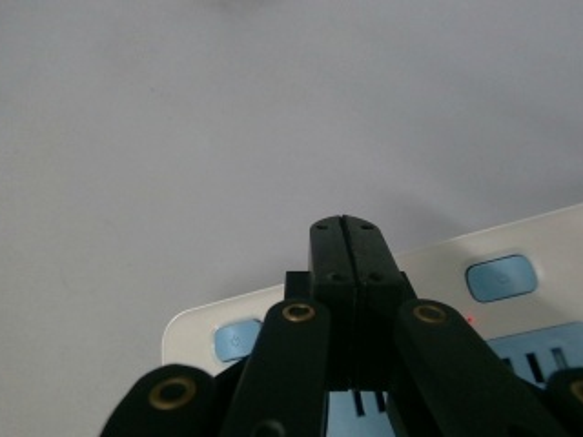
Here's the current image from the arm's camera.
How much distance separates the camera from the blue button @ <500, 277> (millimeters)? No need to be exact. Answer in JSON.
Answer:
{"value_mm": 109}
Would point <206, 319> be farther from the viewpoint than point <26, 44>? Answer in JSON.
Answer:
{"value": false}
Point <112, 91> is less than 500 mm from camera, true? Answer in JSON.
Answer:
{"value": true}
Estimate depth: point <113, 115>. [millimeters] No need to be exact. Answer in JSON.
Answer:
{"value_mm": 234}
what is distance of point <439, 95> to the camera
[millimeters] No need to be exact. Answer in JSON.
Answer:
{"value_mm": 164}
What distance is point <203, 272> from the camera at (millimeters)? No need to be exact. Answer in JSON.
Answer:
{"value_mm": 178}
